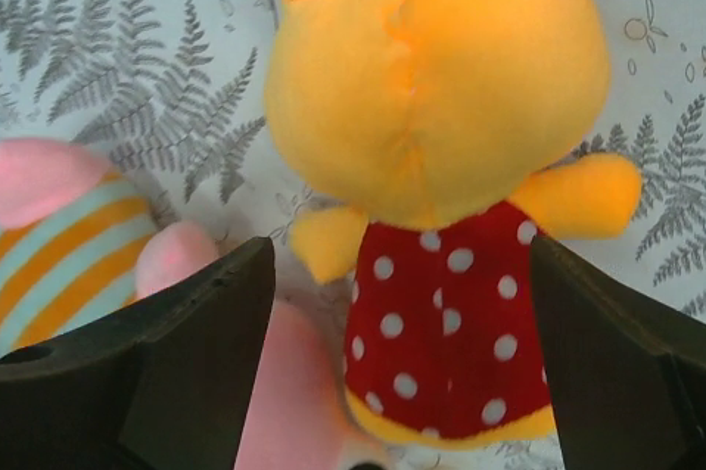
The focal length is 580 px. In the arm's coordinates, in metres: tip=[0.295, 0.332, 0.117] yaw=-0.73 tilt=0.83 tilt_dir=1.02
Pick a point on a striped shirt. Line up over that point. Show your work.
Striped shirt: at (46, 279)
Where the gripper would land: (423, 230)
Gap right in the picture ≈ -0.141 m
Gap up in the picture ≈ -0.022 m
Picture right, in the arm's axes = (cos(yaw), sin(yaw)) = (cos(-0.73), sin(-0.73)) = (0.745, -0.667)
Picture up, in the arm's axes = (-sin(yaw), cos(yaw)) = (0.667, 0.745)
Move = gap right * picture right + gap up * picture up = -0.141 * (0.745, -0.667) + (-0.022) * (0.667, 0.745) = (-0.120, 0.078) m
Goal = tip + move = (0.295, 0.332) + (-0.120, 0.078) = (0.175, 0.410) m
Distance to move = sqrt((-0.120)^2 + 0.078^2) = 0.143 m
Already lined up (within 0.02 m)? 0.143 >= 0.02, so no
